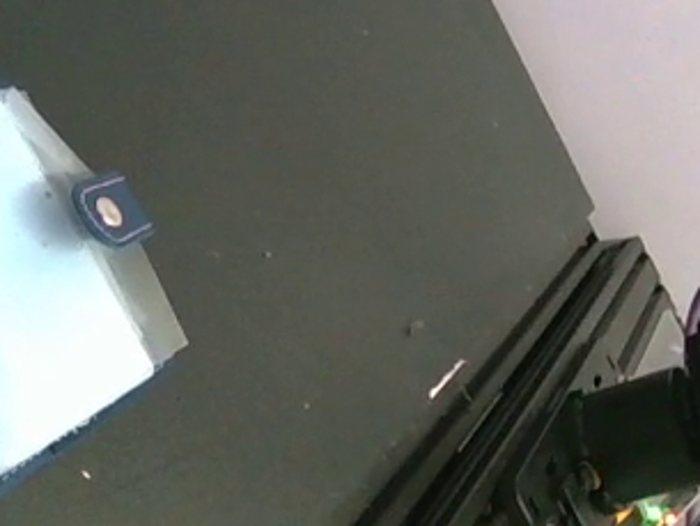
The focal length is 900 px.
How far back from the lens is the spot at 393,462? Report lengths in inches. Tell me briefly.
The estimated depth of the spot at 393,462 from the camera is 14 inches.
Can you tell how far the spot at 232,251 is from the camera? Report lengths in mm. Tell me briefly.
The spot at 232,251 is at a depth of 332 millimeters.
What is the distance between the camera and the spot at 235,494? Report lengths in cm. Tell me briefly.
The spot at 235,494 appears at a camera distance of 28 centimeters.
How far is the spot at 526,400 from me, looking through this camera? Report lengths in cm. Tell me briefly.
The spot at 526,400 has a depth from the camera of 48 centimeters.
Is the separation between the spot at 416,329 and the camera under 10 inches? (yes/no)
no
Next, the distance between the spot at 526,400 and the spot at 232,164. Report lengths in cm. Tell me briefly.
As the crow flies, the spot at 526,400 to the spot at 232,164 is 22 centimeters.
